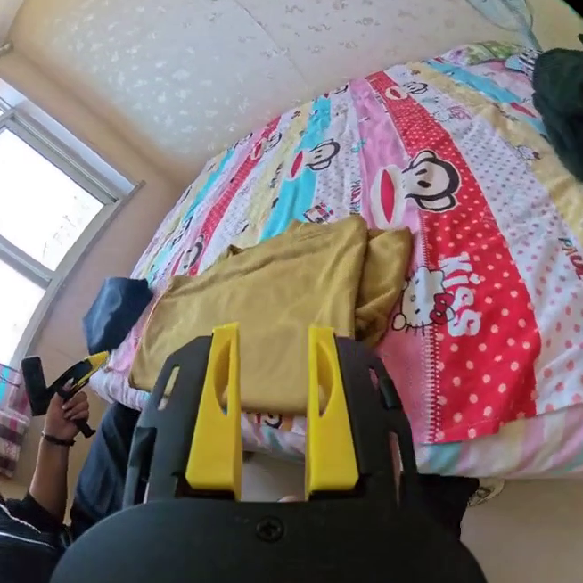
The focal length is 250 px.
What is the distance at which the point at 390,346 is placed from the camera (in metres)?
0.241

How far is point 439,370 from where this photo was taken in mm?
199

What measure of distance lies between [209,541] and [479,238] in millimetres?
355

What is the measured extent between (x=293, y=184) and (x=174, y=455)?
646mm

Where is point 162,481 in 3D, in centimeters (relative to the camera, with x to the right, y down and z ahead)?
(-3.4, 4.9, 4.7)

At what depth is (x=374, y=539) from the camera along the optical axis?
34 millimetres

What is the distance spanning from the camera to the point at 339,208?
473 mm

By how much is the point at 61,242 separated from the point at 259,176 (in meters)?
1.454

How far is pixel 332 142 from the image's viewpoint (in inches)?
26.44

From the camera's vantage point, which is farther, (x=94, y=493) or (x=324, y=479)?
(x=94, y=493)

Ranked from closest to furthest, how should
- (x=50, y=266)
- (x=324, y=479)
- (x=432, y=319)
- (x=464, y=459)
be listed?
1. (x=324, y=479)
2. (x=464, y=459)
3. (x=432, y=319)
4. (x=50, y=266)

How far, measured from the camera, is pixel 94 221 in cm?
138.0

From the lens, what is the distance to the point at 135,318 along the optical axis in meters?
0.675

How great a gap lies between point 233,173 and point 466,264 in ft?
3.362

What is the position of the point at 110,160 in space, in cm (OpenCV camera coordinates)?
(-121.6, -98.1, 136.1)

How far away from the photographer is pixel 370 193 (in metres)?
0.448

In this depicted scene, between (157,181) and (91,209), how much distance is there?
1.722 feet

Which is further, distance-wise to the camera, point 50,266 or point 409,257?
point 50,266

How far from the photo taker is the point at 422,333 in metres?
0.227

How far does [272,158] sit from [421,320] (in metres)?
0.825

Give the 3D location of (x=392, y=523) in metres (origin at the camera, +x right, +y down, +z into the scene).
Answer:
(0.025, 0.050, 0.037)

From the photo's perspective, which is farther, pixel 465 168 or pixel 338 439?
pixel 465 168

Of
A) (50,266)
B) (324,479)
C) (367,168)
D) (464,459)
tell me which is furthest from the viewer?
(50,266)
